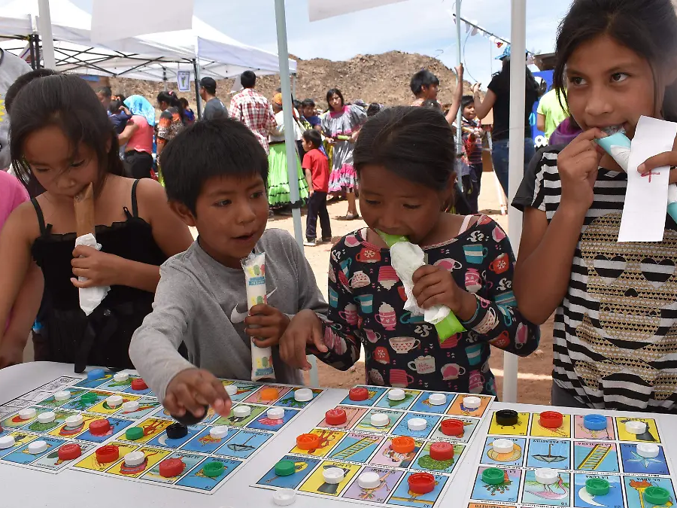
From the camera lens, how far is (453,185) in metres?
1.74

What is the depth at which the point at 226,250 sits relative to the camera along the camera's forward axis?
64.7 inches

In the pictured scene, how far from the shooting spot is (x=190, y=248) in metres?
1.73

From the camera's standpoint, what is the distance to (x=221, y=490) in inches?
41.0

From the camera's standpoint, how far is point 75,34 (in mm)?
8616

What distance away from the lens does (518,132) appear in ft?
7.44

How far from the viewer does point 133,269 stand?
5.87ft

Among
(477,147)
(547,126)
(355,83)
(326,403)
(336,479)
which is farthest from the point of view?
(355,83)

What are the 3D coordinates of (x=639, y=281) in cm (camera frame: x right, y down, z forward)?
(66, 6, 144)

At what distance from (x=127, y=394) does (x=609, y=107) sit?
125cm

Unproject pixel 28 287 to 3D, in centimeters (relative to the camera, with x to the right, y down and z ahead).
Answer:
(-90, 10, 187)

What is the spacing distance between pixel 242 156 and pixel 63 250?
24.7 inches

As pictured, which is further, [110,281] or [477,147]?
[477,147]

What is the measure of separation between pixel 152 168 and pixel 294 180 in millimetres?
7131

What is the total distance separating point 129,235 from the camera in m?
1.88

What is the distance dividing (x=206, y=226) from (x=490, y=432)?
0.85 m

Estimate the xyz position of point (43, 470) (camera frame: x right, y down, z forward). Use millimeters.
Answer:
(-529, 388, 1158)

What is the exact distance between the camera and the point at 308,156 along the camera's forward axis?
8605 mm

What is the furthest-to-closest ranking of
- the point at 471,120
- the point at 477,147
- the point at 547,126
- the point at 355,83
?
the point at 355,83 → the point at 471,120 → the point at 477,147 → the point at 547,126

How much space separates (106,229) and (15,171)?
39 cm

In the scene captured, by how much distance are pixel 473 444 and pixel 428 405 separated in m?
0.20

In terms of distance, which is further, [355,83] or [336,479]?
[355,83]

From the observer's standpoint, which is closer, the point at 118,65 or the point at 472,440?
the point at 472,440
